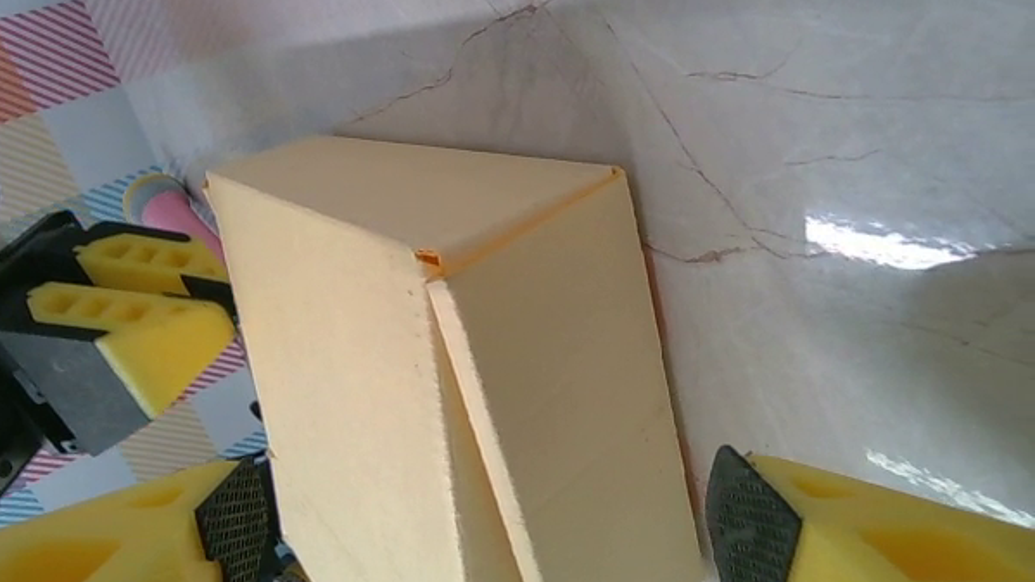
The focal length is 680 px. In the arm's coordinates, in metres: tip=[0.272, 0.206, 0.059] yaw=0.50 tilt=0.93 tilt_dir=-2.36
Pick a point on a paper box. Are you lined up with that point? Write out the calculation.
Paper box: pixel (534, 392)
Going straight down, the gripper lands at: (722, 320)
Error right in the image ≈ -0.011 m
Error up in the image ≈ -0.005 m
Image right, in the arm's axes = (cos(yaw), sin(yaw)) = (cos(0.50), sin(0.50)) = (0.878, 0.479)
Image up, in the arm's axes = (-sin(yaw), cos(yaw)) = (-0.479, 0.878)
Move = error right × image right + error up × image up = -0.011 × (0.878, 0.479) + (-0.005) × (-0.479, 0.878) = (-0.007, -0.010) m
Goal = tip + move = (0.272, 0.206) + (-0.007, -0.010) = (0.265, 0.196) m
Distance to move = √((-0.007)² + (-0.010)²) = 0.012 m
Lined up (within 0.02 m)? 0.012 < 0.02, so yes
